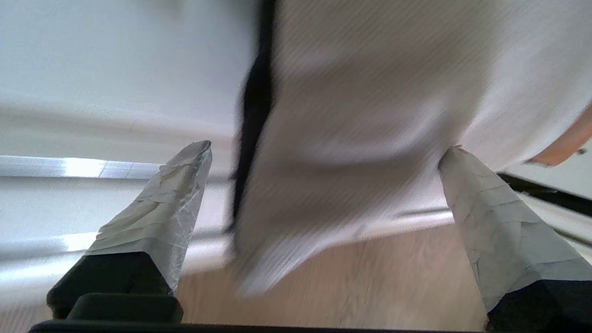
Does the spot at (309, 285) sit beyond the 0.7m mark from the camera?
No.

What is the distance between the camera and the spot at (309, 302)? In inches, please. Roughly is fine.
Around 18in.

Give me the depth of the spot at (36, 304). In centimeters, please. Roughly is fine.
Estimated at 22cm.

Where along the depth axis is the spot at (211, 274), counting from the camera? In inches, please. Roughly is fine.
12in from the camera.

